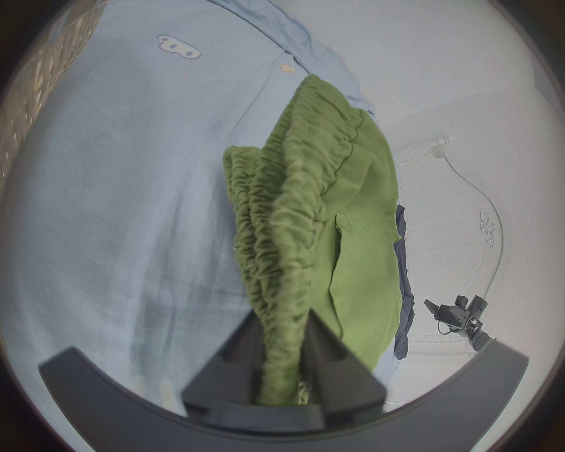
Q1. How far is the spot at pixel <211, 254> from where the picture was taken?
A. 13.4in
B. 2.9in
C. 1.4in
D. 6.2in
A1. B

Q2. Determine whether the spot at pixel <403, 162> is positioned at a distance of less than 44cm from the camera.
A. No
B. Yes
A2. A

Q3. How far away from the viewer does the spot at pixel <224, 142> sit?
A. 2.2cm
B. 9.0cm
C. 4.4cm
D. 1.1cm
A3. B

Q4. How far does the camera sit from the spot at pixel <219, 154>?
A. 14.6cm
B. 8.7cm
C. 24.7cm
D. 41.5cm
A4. B

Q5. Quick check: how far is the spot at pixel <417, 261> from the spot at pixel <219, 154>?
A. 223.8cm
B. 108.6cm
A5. B

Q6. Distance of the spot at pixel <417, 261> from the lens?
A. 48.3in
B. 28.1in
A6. B

